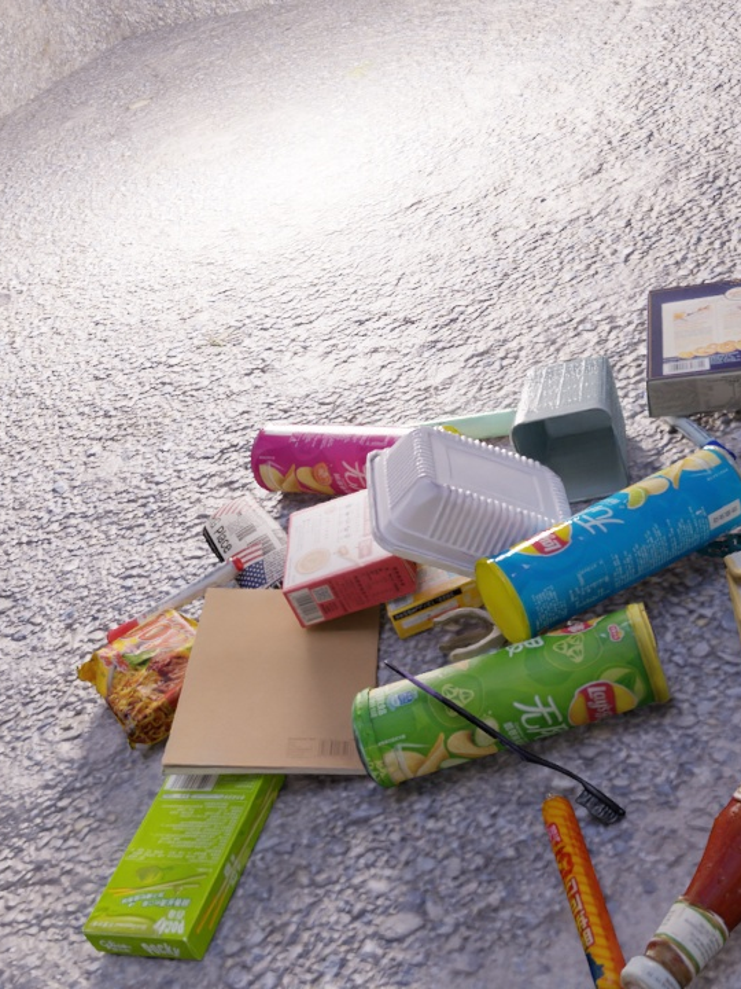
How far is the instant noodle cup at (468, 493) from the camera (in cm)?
100.5
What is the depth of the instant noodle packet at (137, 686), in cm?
104.9
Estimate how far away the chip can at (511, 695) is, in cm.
88.1
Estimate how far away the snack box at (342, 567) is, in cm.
104.6
